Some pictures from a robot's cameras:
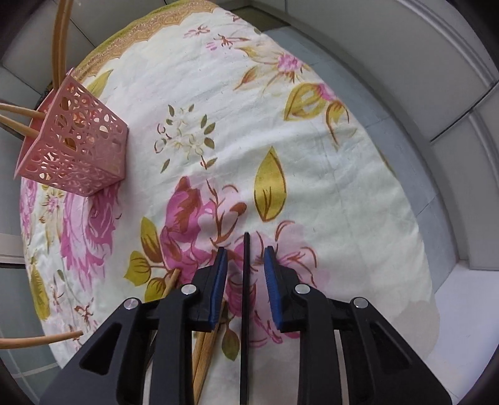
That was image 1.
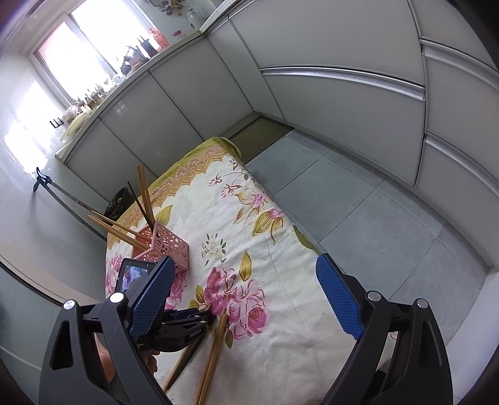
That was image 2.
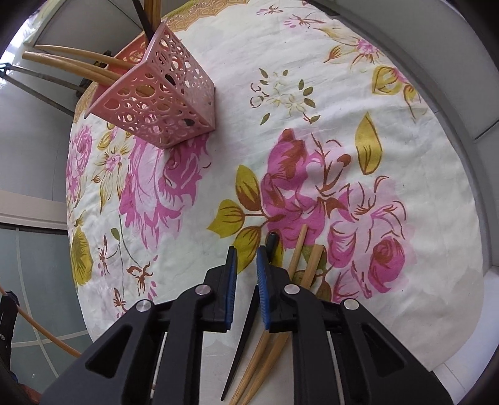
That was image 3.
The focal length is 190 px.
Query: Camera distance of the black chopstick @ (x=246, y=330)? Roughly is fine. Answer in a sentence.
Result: I'd estimate 0.13 metres.
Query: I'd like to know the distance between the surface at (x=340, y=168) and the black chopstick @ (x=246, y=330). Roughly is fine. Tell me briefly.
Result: Best guess: 0.15 metres.
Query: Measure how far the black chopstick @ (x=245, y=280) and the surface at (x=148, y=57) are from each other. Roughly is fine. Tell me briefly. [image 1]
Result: Close to 0.32 metres.
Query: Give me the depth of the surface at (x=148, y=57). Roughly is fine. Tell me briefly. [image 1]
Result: Depth: 0.19 metres.
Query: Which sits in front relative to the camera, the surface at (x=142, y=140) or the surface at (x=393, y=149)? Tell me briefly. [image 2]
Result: Going with the surface at (x=393, y=149).
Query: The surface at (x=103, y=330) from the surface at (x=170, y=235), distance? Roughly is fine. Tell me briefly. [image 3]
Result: Roughly 0.24 metres.
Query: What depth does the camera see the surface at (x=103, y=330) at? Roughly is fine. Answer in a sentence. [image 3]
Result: It's 0.20 metres away.
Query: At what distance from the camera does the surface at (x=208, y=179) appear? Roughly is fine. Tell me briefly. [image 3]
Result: Estimated at 0.17 metres.
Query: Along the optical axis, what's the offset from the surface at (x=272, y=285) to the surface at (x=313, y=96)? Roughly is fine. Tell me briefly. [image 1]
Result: Around 0.05 metres, I think.
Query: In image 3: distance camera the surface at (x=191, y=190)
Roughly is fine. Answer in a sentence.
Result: Its depth is about 0.17 metres.
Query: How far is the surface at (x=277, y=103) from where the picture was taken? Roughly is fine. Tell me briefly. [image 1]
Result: Estimated at 0.14 metres.
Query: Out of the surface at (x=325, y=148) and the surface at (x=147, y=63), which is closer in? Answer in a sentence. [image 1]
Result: That would be the surface at (x=325, y=148).
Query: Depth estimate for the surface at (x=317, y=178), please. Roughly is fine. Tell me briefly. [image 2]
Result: Somewhere near 0.75 metres.
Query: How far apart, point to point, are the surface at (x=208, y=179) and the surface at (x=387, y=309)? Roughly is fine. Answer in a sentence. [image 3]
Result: It's about 0.19 metres.
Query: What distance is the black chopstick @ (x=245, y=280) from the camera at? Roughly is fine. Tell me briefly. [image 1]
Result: Close to 0.13 metres.
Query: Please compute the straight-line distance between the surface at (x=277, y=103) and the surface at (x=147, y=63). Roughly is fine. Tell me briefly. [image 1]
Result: Roughly 0.21 metres.
